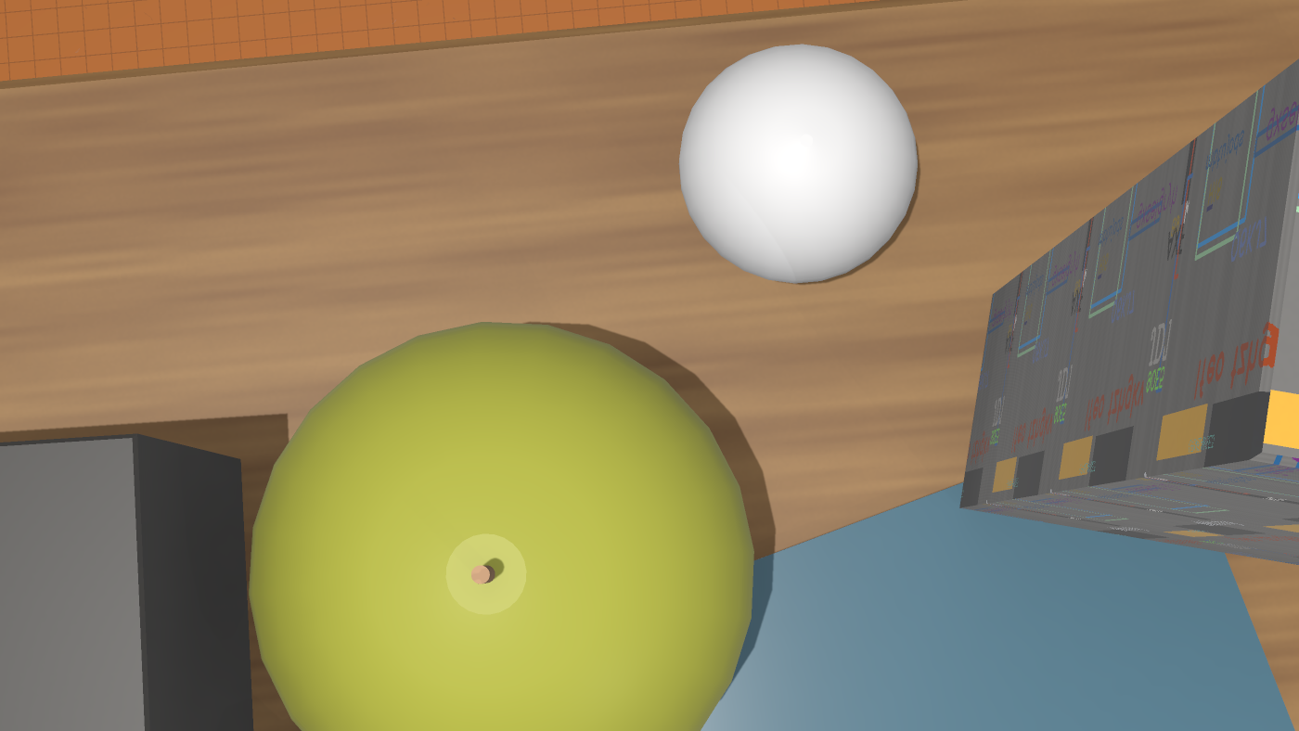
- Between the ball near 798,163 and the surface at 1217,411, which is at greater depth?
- The ball near 798,163
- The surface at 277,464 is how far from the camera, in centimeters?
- 32.1 centimetres
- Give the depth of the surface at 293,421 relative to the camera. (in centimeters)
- 37.1 centimetres
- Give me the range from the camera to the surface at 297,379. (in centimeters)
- 37.1 centimetres
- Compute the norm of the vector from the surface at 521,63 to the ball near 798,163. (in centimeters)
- 6.6 centimetres
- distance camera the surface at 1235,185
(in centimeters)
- 21.2 centimetres
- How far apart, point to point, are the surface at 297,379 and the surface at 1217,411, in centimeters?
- 20.4 centimetres
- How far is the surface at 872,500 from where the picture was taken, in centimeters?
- 36.9 centimetres
